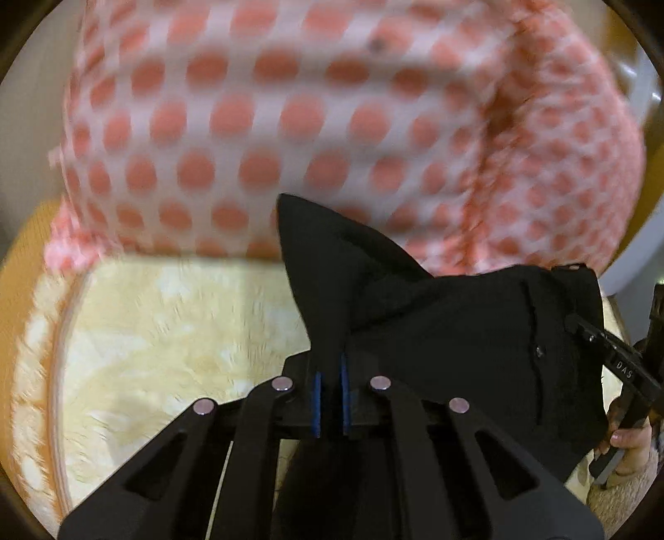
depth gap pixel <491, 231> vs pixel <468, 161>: 2.7 inches.
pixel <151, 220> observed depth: 6.5 inches.
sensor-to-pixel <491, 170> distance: 9.8 inches.
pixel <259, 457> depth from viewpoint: 1.9 inches.
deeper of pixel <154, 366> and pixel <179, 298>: Pixel <179, 298>.
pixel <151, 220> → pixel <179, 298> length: 2.7 inches.
